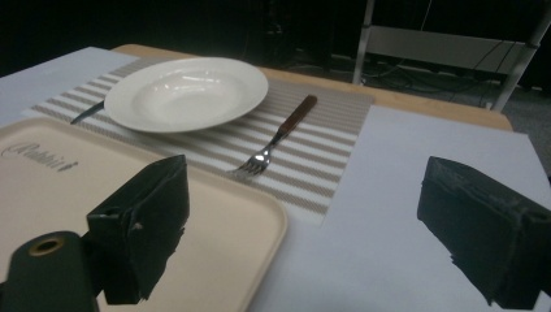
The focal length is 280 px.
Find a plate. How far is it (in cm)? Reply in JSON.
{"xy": [182, 95], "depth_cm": 42.2}
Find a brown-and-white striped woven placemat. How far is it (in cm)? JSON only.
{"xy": [300, 177], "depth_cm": 29.7}
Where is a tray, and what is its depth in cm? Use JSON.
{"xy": [65, 165], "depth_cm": 30.9}
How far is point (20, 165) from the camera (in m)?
0.31
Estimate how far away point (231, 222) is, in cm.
25.0
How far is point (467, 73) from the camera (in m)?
1.86
